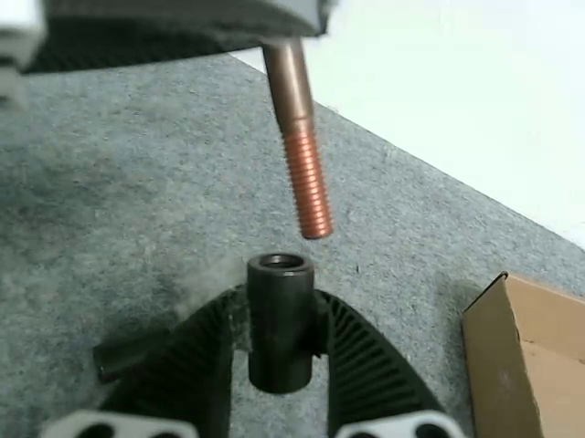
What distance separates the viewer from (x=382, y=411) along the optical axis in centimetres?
8.0

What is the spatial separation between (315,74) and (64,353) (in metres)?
0.380

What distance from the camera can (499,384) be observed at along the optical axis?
220 mm

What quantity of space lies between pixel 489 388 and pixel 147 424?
0.693ft

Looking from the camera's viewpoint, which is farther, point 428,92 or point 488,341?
point 428,92

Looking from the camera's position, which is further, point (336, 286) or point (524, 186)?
point (524, 186)

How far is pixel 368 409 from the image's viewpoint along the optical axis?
0.080m

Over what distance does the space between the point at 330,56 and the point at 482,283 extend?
11.16 inches

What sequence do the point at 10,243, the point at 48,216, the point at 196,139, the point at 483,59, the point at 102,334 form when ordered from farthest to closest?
the point at 483,59
the point at 196,139
the point at 48,216
the point at 10,243
the point at 102,334

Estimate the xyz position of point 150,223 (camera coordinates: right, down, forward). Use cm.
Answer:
(-9.8, 0.2, 26.4)

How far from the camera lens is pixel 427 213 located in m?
0.376

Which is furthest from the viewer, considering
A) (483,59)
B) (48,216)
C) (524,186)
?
(524,186)

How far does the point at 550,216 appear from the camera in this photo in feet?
1.381

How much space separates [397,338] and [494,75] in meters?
0.272

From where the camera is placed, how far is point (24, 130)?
29.2 cm

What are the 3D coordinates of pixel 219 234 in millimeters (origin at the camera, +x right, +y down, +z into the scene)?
(-56, 10, 275)

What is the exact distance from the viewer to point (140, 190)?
284 mm

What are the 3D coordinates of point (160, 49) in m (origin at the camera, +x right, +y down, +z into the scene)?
(-0.032, -0.039, 0.094)

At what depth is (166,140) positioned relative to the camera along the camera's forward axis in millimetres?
335

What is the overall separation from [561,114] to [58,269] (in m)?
0.413

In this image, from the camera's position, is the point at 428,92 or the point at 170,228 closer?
the point at 170,228

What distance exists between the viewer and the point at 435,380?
24.3 centimetres

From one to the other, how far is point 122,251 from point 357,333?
7.18 inches
